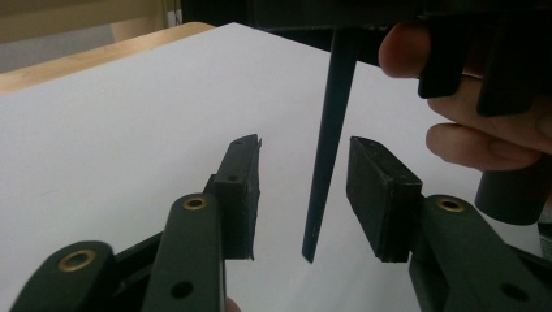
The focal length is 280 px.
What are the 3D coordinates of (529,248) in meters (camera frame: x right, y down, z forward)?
(0.199, 0.073, 0.221)

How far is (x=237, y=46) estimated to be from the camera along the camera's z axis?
463 mm

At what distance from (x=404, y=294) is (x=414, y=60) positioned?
0.15 meters

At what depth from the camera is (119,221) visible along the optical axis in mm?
199

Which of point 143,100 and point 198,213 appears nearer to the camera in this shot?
point 198,213

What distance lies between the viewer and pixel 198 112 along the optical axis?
12.26 inches

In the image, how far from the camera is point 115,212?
0.20 meters

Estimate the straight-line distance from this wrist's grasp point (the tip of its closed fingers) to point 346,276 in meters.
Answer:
0.12

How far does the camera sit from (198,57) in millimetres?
415

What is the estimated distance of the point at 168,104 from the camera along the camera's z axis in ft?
1.04

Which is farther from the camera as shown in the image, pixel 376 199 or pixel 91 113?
pixel 91 113

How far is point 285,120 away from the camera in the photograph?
318 mm

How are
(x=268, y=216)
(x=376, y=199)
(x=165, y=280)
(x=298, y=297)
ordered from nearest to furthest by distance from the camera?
(x=165, y=280) → (x=376, y=199) → (x=298, y=297) → (x=268, y=216)

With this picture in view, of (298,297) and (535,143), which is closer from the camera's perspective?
(535,143)

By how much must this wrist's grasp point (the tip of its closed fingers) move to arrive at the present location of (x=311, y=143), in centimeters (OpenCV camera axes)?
(2.7, -1.5, 17.9)

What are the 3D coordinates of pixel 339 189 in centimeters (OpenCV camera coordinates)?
(5.5, 2.9, 24.6)

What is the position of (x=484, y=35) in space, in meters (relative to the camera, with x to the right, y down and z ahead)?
(0.082, -0.048, 0.111)

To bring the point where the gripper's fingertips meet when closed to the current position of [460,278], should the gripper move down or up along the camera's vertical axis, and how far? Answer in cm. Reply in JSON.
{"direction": "down", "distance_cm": 2.1}

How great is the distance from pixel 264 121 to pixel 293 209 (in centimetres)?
12.1

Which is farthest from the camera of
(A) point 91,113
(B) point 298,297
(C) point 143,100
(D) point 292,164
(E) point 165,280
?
(C) point 143,100

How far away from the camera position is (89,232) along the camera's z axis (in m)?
0.19

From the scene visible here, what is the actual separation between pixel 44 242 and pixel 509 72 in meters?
0.25

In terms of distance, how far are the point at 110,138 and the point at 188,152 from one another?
0.248 feet

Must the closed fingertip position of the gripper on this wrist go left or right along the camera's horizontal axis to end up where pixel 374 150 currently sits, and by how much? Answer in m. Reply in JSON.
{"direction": "right", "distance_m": 0.023}

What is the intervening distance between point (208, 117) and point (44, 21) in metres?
1.46

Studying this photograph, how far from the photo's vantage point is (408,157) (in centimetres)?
28.9

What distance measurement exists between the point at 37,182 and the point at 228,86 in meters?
0.22
